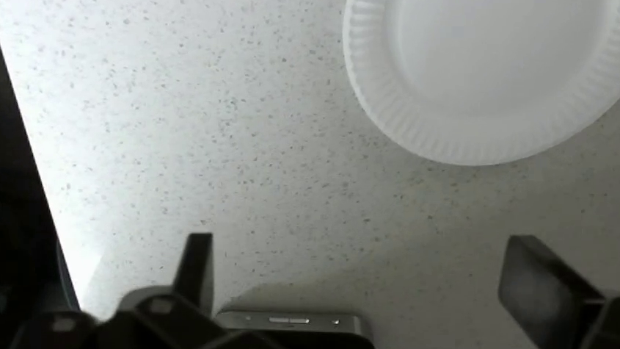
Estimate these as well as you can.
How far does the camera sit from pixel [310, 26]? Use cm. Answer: 42.3 cm
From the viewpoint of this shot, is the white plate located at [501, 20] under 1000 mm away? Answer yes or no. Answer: yes
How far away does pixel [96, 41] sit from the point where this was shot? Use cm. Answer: 42.3 cm
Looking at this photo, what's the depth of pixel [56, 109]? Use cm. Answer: 44.9 cm
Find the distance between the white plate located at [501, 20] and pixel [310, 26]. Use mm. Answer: 141 mm
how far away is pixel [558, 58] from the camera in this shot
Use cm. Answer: 43.6 cm
